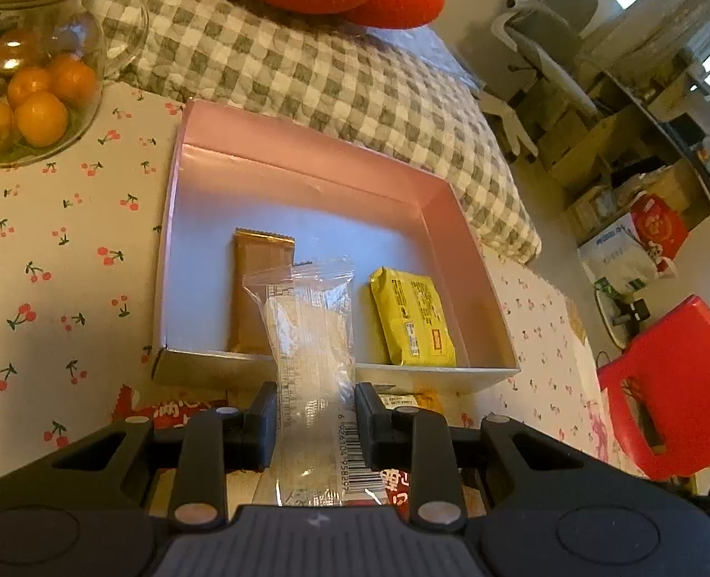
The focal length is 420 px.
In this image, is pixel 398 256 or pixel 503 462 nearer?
pixel 503 462

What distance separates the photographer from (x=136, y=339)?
20.2 centimetres

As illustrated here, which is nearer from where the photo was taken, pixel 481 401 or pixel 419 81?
pixel 481 401

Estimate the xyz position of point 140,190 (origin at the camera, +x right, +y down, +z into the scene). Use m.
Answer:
(-0.146, -0.069, 0.252)

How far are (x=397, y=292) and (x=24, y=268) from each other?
9.79 inches

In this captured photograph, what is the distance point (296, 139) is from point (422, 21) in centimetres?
23.4

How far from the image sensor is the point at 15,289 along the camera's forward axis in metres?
0.171

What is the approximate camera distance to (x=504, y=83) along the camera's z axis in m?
2.001

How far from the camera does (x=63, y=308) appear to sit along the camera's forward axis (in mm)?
185

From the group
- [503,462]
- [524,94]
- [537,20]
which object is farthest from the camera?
[524,94]

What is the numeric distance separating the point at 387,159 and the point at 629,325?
162.0 centimetres

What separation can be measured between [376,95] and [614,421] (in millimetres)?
623

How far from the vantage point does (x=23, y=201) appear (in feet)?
0.644

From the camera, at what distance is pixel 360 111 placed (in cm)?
36.7

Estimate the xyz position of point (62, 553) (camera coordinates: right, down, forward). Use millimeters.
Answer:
(-41, 38, 39)

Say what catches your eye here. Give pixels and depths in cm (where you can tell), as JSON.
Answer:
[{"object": "brown bar", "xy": [259, 274]}, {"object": "yellow packet", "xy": [412, 315], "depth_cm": 29.2}, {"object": "pink box", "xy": [320, 185], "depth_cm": 35.2}, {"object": "clear-wrapped snack", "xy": [312, 364]}]

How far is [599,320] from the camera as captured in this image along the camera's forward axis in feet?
4.882

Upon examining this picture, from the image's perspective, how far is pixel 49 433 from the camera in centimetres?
15.0
